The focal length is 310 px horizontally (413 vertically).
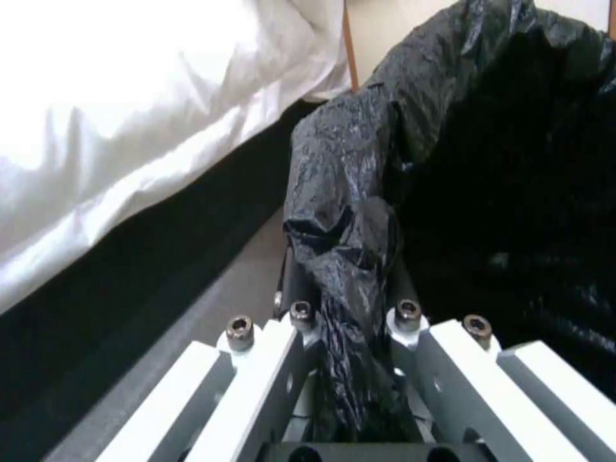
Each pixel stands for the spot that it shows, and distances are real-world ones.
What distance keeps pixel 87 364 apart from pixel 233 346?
29.8 centimetres

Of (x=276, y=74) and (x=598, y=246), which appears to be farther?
(x=276, y=74)

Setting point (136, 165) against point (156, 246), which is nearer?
point (136, 165)

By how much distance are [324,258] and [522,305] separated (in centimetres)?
17.8

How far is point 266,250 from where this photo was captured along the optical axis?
56.2 centimetres

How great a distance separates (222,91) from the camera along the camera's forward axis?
36.5 cm

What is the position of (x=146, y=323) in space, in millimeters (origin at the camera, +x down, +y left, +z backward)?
(76, 186, -356)

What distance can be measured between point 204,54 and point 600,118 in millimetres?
335

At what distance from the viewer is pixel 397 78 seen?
0.416 ft

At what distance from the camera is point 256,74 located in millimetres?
414

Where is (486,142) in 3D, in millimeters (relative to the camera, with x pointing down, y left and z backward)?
(-38, -97, -172)

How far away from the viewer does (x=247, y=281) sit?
509 mm

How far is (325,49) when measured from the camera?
512mm

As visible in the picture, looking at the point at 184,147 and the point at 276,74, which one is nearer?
the point at 184,147

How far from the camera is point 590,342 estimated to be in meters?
0.19

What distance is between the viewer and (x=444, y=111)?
0.432 ft

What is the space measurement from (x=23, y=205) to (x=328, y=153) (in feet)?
0.76

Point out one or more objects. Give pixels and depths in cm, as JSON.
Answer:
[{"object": "glossy black bag", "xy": [346, 256], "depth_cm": 10.1}]
